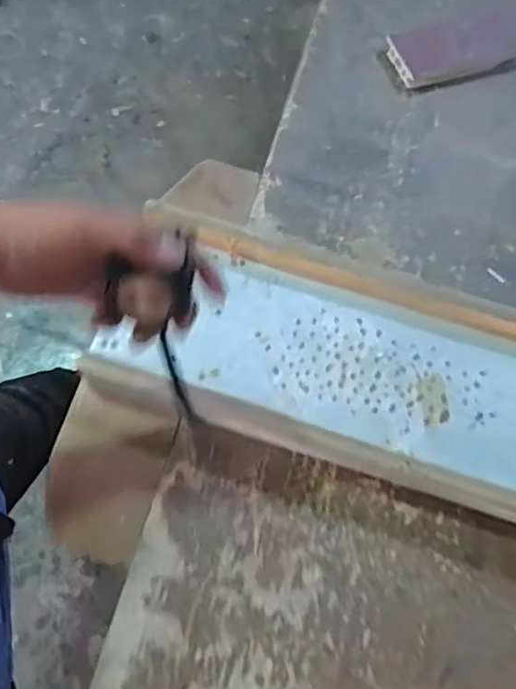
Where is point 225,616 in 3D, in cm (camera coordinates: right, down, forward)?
(-2.9, 22.4, 51.2)

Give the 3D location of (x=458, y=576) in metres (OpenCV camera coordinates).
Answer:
(0.170, 0.196, 0.546)

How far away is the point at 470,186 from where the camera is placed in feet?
2.23

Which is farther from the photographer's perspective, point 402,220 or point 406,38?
point 406,38

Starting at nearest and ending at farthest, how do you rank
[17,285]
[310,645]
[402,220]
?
[17,285] < [310,645] < [402,220]

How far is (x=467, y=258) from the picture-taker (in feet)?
2.12

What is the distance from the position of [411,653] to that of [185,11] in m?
1.77

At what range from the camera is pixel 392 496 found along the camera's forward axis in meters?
0.56

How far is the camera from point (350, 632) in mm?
519

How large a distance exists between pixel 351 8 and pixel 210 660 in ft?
2.47

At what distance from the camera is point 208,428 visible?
0.55 metres

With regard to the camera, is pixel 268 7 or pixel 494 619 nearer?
pixel 494 619

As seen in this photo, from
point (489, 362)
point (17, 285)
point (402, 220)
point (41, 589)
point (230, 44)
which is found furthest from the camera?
point (230, 44)

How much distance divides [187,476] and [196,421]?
49 millimetres

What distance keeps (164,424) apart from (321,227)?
0.883ft

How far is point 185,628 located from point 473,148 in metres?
0.59

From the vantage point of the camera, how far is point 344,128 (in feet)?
2.23

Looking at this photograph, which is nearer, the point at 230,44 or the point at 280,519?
the point at 280,519

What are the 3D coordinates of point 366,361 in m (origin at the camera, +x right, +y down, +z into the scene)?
(0.102, 0.014, 0.577)

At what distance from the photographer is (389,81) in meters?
0.71

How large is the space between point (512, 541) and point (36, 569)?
97.6cm

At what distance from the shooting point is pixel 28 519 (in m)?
1.22

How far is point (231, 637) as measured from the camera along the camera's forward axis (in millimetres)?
507
